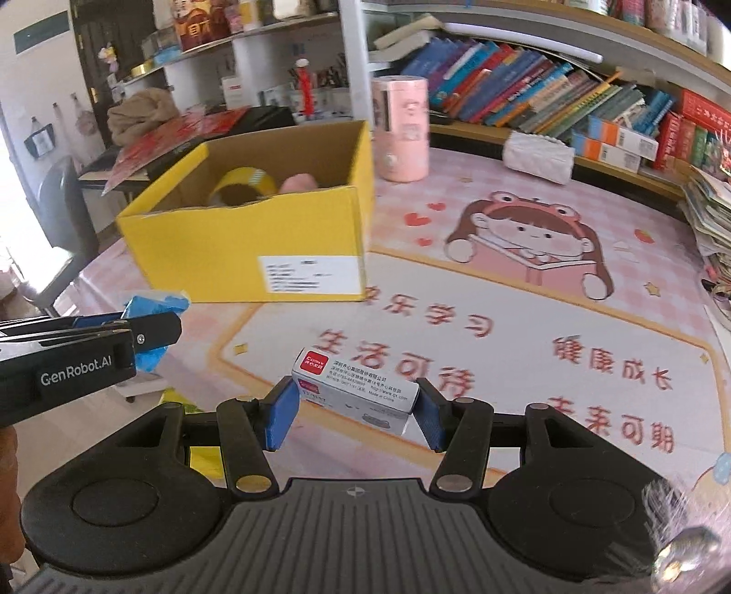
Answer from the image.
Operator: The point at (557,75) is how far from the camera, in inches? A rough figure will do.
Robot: 18
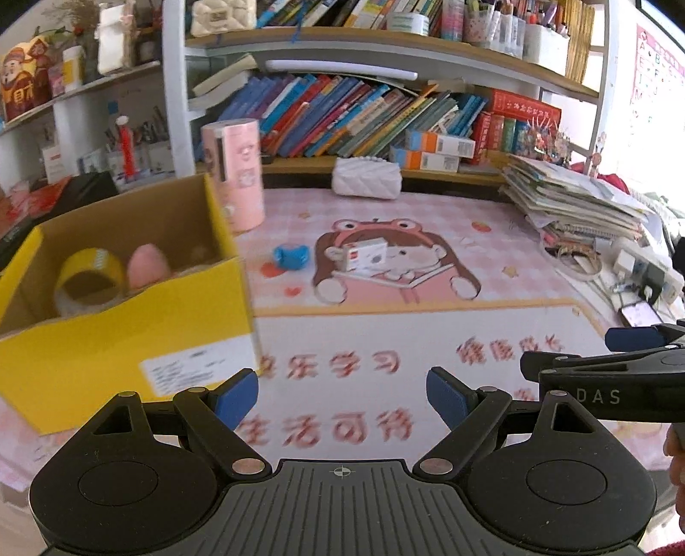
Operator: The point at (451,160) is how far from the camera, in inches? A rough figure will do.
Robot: 25
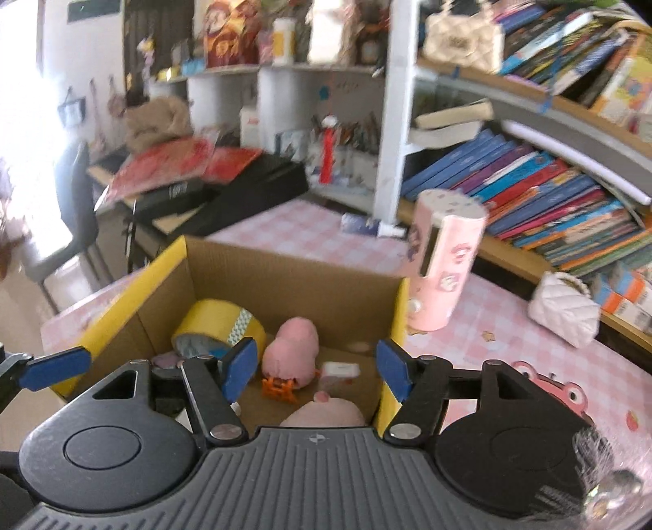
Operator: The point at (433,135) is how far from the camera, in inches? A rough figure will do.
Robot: 18
